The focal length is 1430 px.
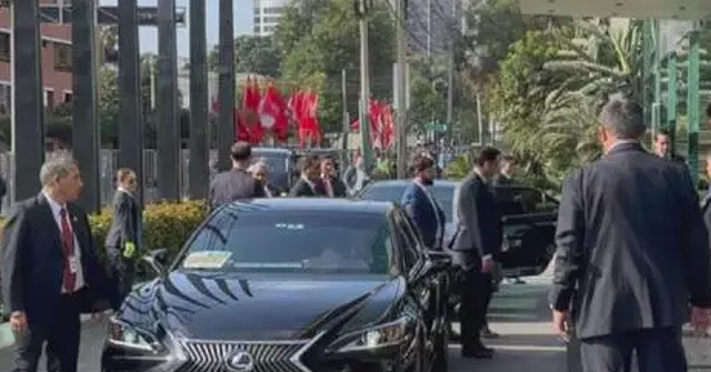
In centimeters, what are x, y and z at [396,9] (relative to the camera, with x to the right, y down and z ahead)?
(133, -578, 4692)

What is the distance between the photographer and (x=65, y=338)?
316 inches

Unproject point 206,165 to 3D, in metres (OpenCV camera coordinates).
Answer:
(-2.80, -0.39, 26.81)

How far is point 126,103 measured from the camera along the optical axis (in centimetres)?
2149

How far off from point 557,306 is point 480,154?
20.5ft

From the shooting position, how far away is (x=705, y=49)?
103 ft

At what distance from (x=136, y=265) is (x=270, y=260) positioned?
13.5ft

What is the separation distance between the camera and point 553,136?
39.6 meters

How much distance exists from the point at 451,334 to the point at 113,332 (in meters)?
5.85

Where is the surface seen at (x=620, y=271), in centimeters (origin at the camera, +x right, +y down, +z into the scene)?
(115, 37, 624)

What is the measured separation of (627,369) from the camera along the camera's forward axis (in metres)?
6.31

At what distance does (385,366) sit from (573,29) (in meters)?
46.4

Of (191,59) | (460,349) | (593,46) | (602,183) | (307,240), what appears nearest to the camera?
(602,183)

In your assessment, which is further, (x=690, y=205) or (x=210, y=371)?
(x=210, y=371)

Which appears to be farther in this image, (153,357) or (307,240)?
(307,240)

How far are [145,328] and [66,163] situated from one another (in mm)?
1047

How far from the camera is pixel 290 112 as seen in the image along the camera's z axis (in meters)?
48.3

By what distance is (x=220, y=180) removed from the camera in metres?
15.2

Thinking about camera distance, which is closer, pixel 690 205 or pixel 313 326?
pixel 690 205

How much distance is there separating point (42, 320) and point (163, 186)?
16.4m

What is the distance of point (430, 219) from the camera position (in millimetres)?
13786

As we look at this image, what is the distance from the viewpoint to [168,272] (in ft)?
30.6

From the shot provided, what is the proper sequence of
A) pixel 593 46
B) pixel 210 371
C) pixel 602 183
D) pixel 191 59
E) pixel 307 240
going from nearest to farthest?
pixel 602 183 < pixel 210 371 < pixel 307 240 < pixel 191 59 < pixel 593 46
